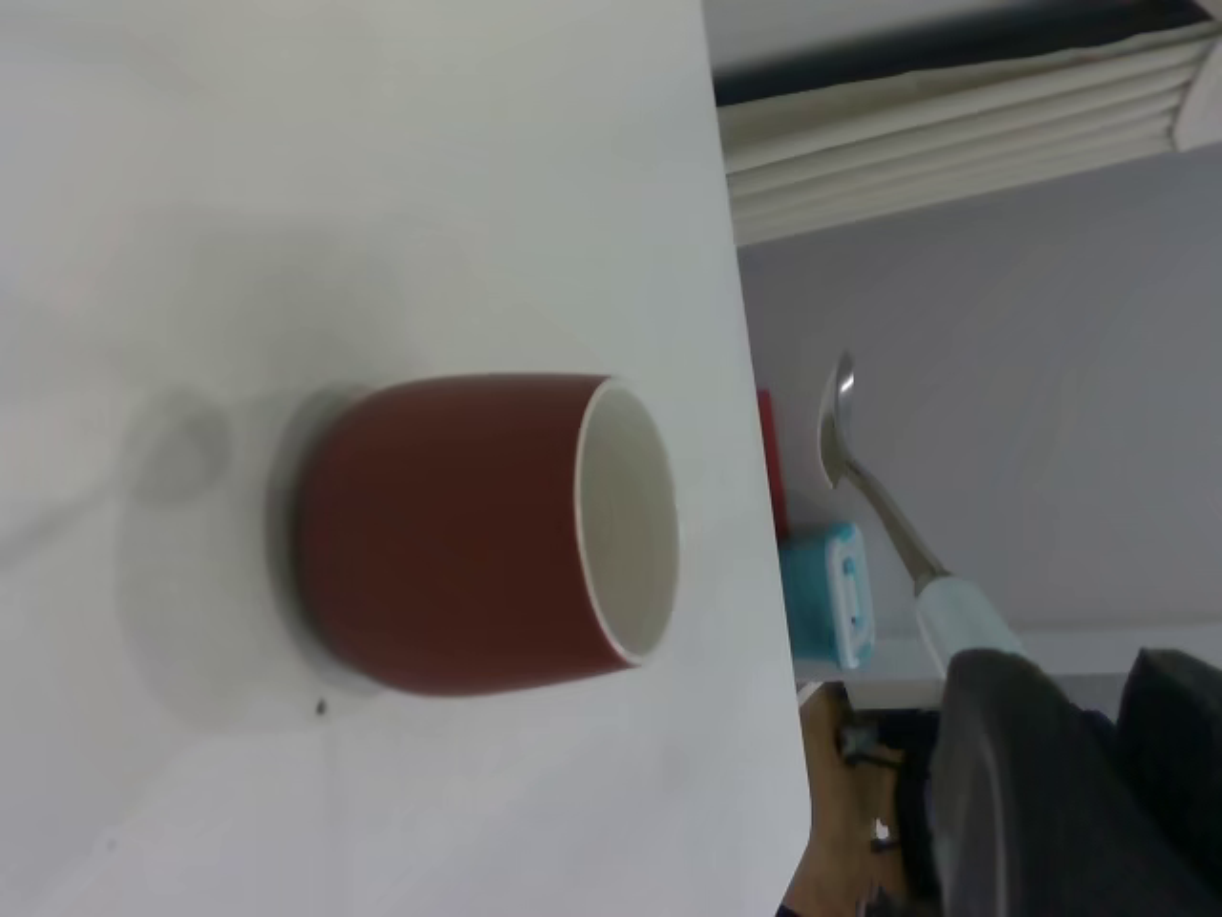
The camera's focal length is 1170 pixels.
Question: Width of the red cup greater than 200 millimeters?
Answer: No

